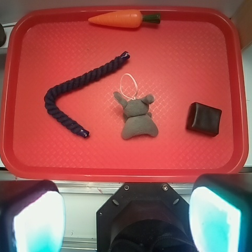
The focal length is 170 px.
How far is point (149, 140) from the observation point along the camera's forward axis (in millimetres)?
290

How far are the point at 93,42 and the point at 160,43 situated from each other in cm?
12.2

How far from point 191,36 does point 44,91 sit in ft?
0.93

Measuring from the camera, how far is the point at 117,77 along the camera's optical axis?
303mm

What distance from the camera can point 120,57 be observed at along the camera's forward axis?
0.29m

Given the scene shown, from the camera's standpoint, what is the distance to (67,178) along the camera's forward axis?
0.891 ft

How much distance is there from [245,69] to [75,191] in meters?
0.37

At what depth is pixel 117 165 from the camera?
11.24 inches

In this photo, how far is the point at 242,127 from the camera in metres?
0.28

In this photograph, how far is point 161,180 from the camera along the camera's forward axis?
0.27 meters

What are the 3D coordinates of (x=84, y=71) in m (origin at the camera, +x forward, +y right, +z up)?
(0.305, -0.073, 0.097)

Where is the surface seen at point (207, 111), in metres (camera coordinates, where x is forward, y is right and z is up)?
(0.280, 0.132, 0.024)

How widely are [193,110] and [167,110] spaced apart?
0.04 meters

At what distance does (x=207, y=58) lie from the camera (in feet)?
1.01

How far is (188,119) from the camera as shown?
0.965 ft

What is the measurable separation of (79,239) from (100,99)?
0.778 feet

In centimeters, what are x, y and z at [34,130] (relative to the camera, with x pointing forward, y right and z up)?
(29.2, -15.9, -0.7)

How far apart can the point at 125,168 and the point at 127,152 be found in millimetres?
28
